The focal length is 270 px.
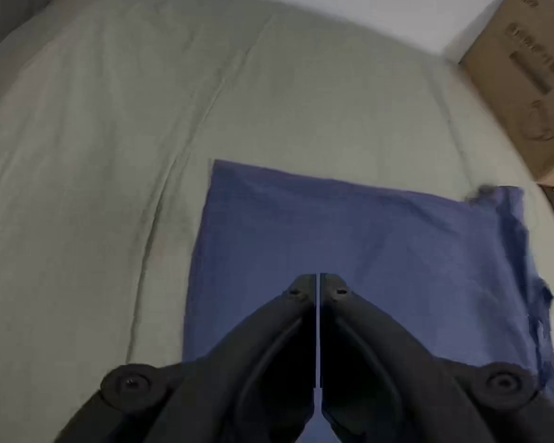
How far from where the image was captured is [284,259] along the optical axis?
0.281m

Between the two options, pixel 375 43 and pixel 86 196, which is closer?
pixel 86 196

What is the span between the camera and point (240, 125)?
1.132 ft

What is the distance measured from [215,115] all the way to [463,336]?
452 mm

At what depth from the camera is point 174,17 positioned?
0.431 m

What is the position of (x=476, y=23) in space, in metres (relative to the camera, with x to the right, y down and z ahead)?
(0.729, -0.707, 0.596)

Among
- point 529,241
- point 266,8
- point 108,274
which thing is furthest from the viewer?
point 266,8

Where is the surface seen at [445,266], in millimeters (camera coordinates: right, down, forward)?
(228, 73, 321)

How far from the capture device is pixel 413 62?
0.609 meters

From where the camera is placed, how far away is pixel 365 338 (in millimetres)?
72

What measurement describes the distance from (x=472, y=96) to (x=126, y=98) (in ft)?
3.085

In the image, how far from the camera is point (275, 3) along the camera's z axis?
0.566 meters

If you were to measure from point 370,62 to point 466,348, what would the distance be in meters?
0.611

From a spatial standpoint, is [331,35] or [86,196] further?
[331,35]

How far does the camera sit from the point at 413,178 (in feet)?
1.249

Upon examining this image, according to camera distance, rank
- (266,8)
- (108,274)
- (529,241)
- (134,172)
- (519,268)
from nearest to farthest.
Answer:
(108,274) < (134,172) < (519,268) < (529,241) < (266,8)

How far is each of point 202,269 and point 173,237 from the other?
4.4 centimetres

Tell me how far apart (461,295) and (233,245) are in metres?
0.307

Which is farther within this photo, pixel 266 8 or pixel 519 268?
pixel 266 8

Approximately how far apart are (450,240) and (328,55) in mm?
449

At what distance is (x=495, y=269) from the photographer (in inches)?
13.41

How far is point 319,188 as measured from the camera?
33.0 centimetres

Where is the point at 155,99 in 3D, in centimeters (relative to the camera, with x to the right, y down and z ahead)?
(-17.9, -16.2, 32.9)
